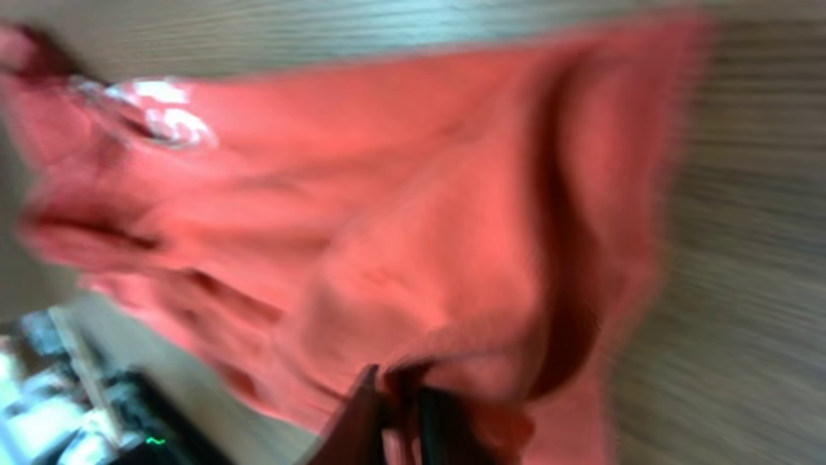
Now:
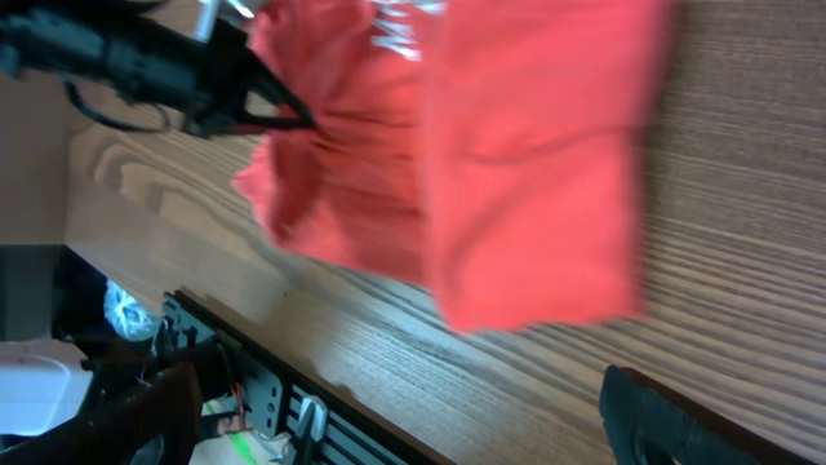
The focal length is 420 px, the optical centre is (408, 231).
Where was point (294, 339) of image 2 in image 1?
[214, 430]
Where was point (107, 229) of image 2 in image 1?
[74, 300]
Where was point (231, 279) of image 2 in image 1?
[157, 366]
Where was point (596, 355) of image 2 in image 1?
out of view
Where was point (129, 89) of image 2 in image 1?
out of view
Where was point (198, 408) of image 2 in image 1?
on the gripper
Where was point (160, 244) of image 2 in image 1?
[107, 322]
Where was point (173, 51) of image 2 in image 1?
out of view
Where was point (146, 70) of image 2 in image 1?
out of view
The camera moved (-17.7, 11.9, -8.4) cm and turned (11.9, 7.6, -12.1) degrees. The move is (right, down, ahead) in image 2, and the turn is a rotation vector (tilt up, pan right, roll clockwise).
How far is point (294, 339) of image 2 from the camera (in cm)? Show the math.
Match in image 1: (214, 430)
Lens distortion: small
With the camera's turn undone = (214, 430) rotated by (-11.9, -7.6, 12.1) degrees = (52, 509)
Disparity in x = 52 − 294 = -242 px
Pixels from centre = 52 − 408 = -356 px
Depth = (focal length × move right − pixels from centre × move ahead) / disparity = (420 × (-17.7) − (-356) × (-8.4)) / (-242) = (-7434 − 2990.4) / (-242) = -10424.4 / (-242) = 43.1 cm
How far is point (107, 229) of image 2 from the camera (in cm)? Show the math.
Match in image 1: (74, 300)
Lens distortion: small
With the camera's turn undone = (74, 300) rotated by (-11.9, -7.6, 12.1) degrees = (-65, 316)
Disparity in x = -65 − 107 = -172 px
Pixels from centre = -65 − 408 = -473 px
Depth = (focal length × move right − pixels from centre × move ahead) / disparity = (420 × (-17.7) − (-473) × (-8.4)) / (-172) = (-7434 − 3973.2) / (-172) = -11407.2 / (-172) = 66.3 cm
